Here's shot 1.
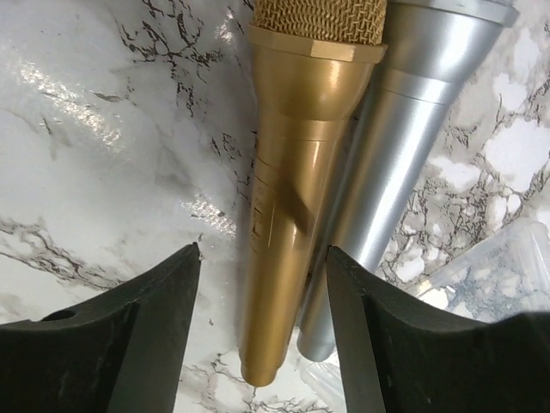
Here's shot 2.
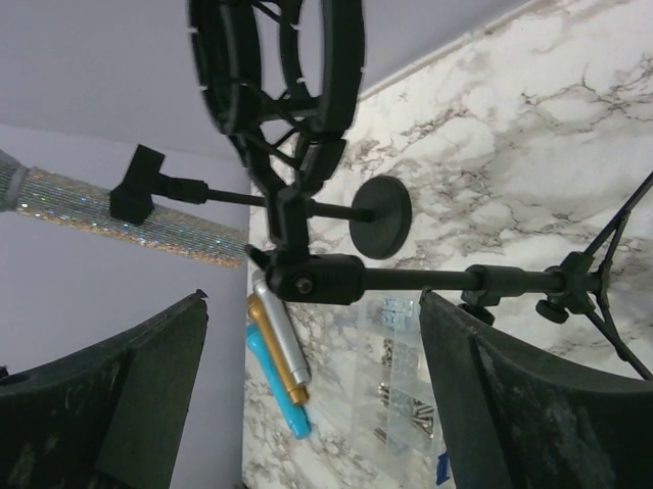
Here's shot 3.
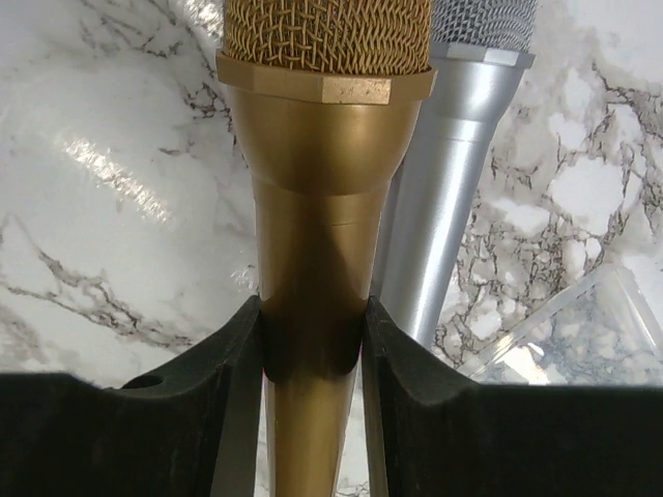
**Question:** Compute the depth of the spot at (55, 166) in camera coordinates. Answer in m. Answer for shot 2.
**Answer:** Depth: 0.752 metres.

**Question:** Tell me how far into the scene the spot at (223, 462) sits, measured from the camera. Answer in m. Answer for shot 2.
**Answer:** About 0.885 metres from the camera.

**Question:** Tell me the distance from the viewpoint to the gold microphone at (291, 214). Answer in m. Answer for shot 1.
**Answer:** It's roughly 0.143 metres from the lens.

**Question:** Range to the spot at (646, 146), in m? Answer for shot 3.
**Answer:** I'd say 0.230 metres.

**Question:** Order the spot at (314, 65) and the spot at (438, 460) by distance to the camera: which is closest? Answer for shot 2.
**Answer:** Should be the spot at (438, 460).

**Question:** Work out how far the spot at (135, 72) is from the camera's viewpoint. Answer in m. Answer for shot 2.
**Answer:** The camera is 0.548 metres from the spot at (135, 72).

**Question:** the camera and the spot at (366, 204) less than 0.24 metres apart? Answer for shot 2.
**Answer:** No

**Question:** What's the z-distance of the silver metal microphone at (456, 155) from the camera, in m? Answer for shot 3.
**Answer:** It's roughly 0.166 metres from the lens.

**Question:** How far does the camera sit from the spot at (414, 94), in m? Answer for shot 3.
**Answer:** It's 0.086 metres away.

